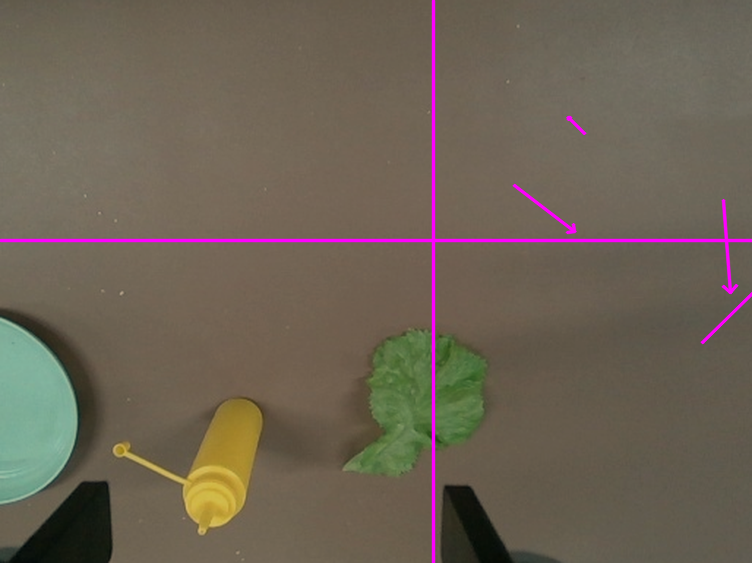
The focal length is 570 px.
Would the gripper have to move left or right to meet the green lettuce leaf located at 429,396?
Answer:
right
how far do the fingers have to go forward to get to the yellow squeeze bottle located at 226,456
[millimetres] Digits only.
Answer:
266
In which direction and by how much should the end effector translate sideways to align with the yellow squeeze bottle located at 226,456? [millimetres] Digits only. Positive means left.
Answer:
59
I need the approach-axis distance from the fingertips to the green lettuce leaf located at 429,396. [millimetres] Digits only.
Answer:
367
